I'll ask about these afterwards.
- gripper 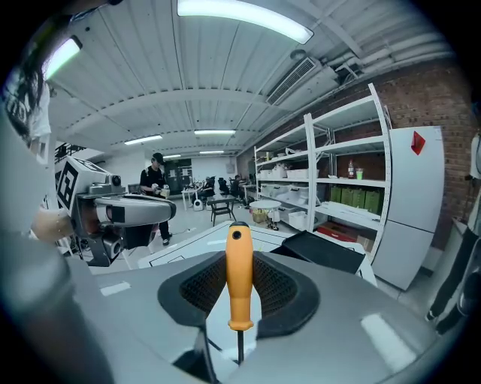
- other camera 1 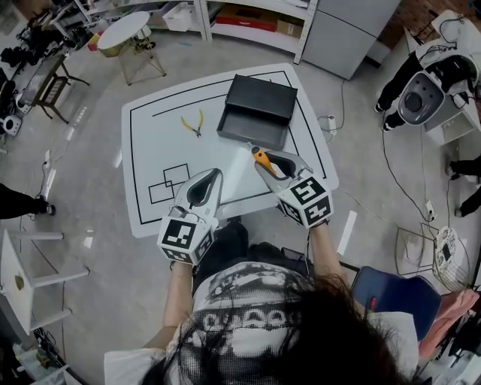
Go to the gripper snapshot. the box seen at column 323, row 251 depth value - 0.3 m
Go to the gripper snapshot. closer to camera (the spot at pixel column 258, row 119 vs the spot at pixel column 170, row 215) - the spot at pixel column 170, row 215
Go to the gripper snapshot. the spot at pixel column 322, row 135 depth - 1.8 m
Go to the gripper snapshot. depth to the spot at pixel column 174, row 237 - 2.1 m
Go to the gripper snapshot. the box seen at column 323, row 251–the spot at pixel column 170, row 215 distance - 0.4 m
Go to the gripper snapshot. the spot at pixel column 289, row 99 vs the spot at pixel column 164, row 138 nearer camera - the spot at pixel column 289, row 99
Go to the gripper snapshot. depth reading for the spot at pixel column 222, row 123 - 3.3 m
